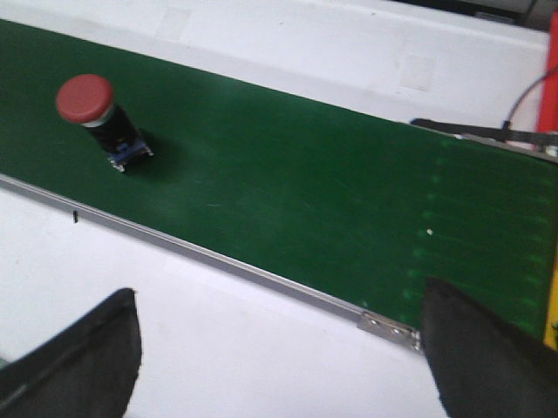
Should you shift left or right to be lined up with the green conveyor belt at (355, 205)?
right
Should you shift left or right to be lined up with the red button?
left
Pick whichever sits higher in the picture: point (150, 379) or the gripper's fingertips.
the gripper's fingertips
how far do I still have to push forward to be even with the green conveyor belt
199 mm
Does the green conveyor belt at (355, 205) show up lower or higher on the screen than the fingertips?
higher
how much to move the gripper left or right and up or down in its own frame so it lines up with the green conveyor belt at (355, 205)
54 mm to the right, then 45 mm down
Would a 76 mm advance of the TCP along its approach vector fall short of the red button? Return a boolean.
true
